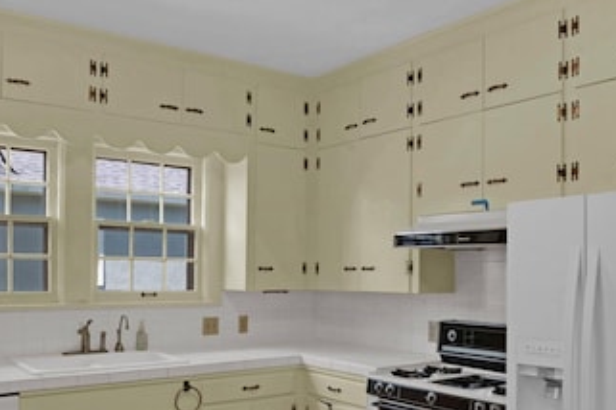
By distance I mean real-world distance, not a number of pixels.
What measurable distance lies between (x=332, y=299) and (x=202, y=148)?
1.47 meters

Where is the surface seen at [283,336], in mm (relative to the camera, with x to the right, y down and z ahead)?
(-182, 947, 4683)

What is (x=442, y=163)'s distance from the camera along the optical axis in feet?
12.1

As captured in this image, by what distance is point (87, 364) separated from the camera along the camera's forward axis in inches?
139

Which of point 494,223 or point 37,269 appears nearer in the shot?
point 494,223

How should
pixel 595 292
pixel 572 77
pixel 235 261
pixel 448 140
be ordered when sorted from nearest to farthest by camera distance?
pixel 595 292 → pixel 572 77 → pixel 448 140 → pixel 235 261

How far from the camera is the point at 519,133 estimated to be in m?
3.30

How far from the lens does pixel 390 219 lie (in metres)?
3.96

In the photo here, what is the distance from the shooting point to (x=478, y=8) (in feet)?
11.3

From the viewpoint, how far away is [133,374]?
3280 mm

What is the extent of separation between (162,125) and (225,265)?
1022 mm

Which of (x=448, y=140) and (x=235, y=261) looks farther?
(x=235, y=261)

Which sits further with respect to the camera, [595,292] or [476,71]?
[476,71]

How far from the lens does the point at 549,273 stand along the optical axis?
8.30 feet

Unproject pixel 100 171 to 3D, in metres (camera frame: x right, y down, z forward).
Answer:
(-1.27, -0.20, 4.06)

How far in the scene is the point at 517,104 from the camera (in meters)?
3.33

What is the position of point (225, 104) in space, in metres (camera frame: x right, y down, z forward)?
(-0.53, -0.63, 4.27)

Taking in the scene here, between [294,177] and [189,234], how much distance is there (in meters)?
0.81

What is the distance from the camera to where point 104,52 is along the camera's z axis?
3.78 metres

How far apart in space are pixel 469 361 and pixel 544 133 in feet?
4.03

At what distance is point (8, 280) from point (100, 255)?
1.82 feet

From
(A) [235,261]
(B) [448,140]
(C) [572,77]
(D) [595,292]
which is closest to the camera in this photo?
(D) [595,292]

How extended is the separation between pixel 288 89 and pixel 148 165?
1078mm
